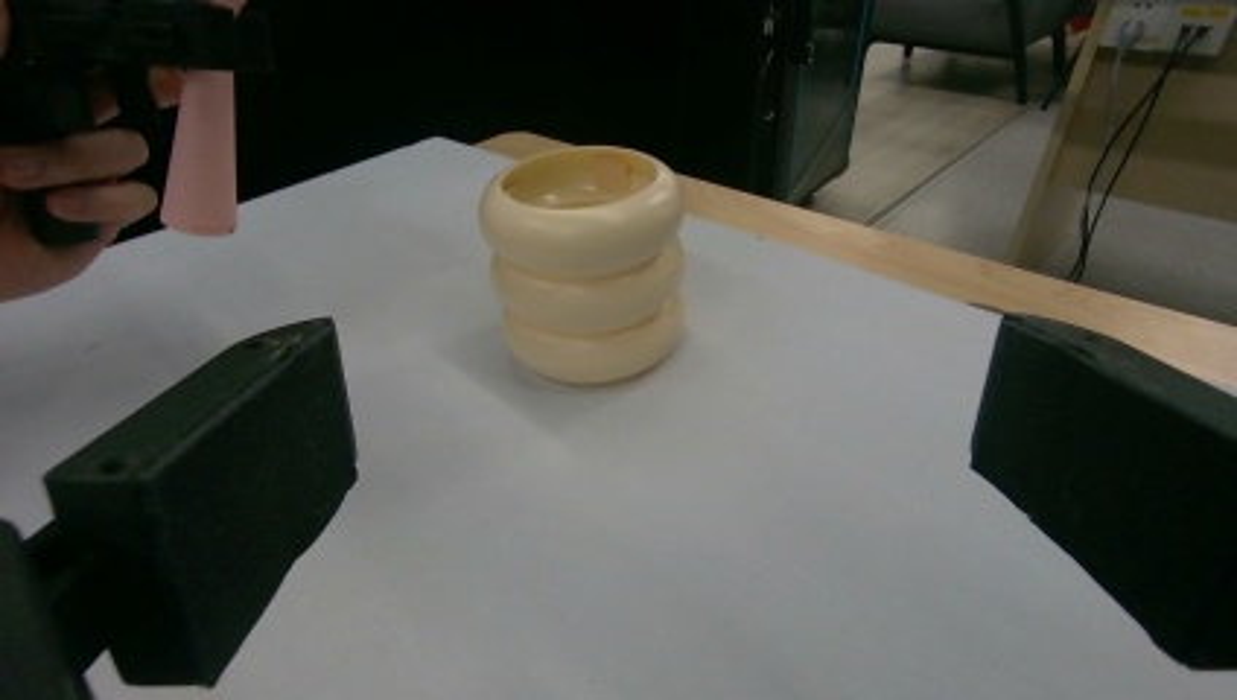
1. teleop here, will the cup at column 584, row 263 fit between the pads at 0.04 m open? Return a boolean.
false
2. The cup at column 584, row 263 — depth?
Its depth is about 11.3 in.
